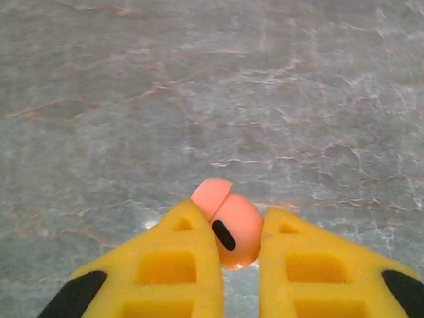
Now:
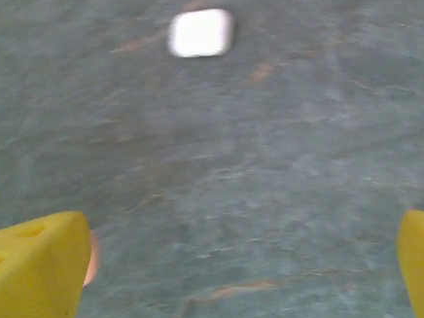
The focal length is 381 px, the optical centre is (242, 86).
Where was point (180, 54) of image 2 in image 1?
out of view
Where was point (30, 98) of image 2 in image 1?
out of view
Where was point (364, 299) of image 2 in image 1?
[404, 237]
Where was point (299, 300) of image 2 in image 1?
[328, 228]
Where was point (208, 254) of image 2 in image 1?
[225, 164]
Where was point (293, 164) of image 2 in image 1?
[348, 81]
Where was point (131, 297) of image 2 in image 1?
[125, 194]
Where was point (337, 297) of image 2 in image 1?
[374, 230]
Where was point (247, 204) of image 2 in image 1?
[282, 117]
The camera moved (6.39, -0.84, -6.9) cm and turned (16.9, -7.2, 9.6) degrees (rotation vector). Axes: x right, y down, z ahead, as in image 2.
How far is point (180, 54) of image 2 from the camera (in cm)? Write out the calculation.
Match in image 1: out of view, so can't triangulate
Depth by eye ≈ 36.3 cm
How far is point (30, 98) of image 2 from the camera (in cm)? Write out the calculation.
Match in image 1: out of view, so can't triangulate
Depth by eye ≈ 46.7 cm
